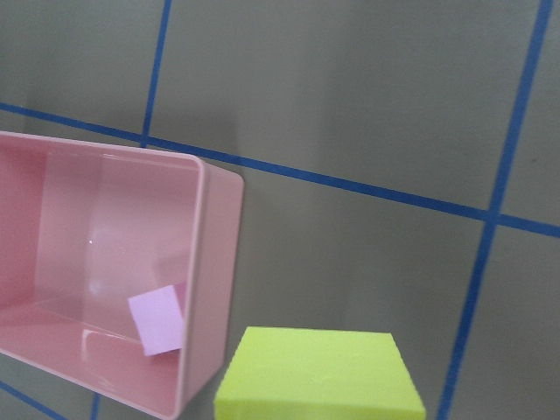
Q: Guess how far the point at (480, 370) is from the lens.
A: 364 millimetres
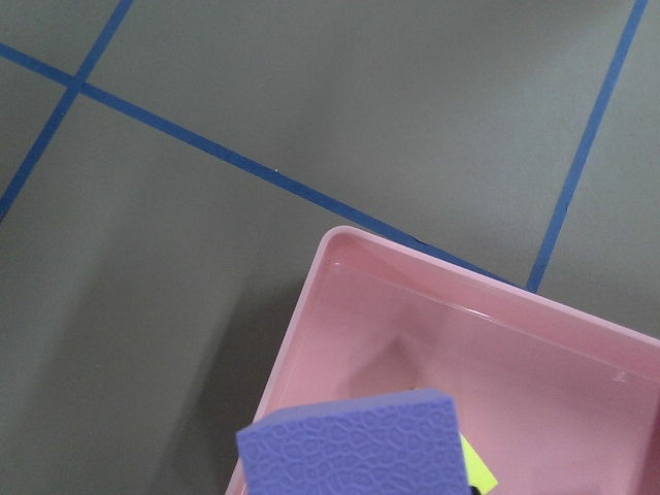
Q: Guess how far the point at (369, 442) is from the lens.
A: 128 millimetres
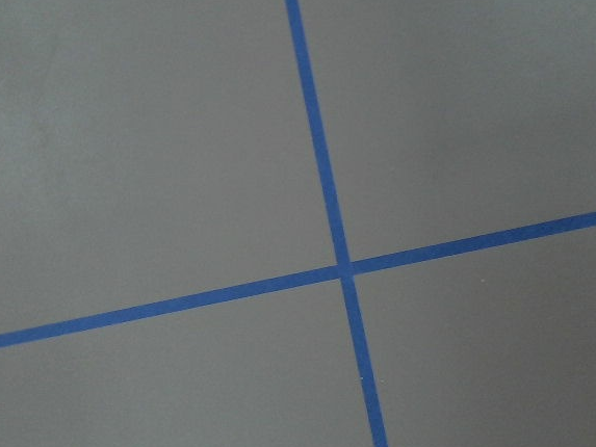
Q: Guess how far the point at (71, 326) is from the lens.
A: 381 millimetres
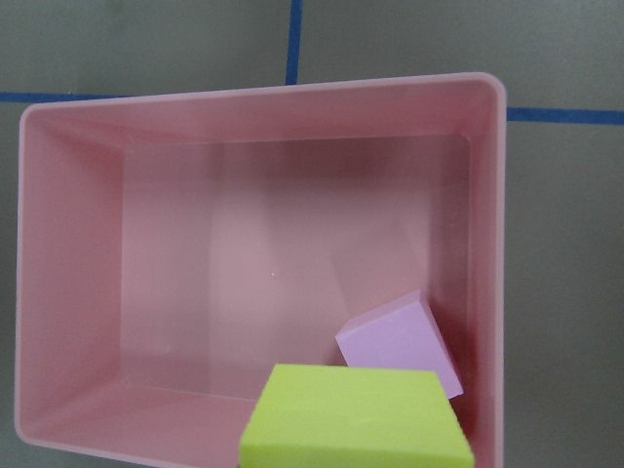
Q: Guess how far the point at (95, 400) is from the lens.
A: 373 millimetres
